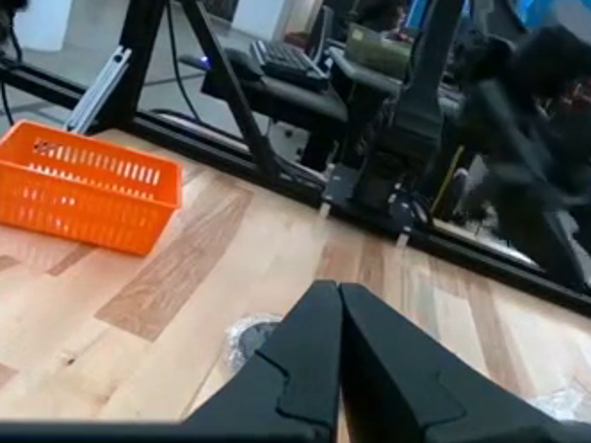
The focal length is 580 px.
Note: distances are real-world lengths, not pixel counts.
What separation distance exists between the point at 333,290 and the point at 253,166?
0.696 m

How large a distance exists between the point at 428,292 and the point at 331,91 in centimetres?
71.6

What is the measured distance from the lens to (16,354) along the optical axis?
1.105ft

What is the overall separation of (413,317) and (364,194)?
0.235 metres

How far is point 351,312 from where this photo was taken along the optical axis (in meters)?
0.090

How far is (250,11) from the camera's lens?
452.3 cm

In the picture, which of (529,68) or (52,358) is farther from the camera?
(529,68)

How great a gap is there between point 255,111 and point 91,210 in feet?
2.488

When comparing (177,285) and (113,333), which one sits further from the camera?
(177,285)

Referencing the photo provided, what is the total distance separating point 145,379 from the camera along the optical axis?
358 mm

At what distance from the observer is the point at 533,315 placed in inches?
27.53

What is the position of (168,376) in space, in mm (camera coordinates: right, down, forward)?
(-82, 99, 370)

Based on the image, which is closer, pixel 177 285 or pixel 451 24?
pixel 177 285

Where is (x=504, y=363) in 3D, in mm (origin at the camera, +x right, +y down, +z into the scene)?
(200, 136, 558)

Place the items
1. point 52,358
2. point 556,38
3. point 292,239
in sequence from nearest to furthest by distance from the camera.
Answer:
point 52,358 → point 556,38 → point 292,239

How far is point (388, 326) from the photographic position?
0.084 metres

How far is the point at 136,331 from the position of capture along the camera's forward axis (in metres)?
0.397

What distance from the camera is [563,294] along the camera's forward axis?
2.529ft

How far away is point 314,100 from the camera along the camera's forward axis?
1.191 metres

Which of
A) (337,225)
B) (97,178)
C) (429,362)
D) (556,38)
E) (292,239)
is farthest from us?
(337,225)

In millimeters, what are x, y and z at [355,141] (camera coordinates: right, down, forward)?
(118, -160, 1152)

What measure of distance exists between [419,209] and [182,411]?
534 mm

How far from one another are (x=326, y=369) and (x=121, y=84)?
754mm
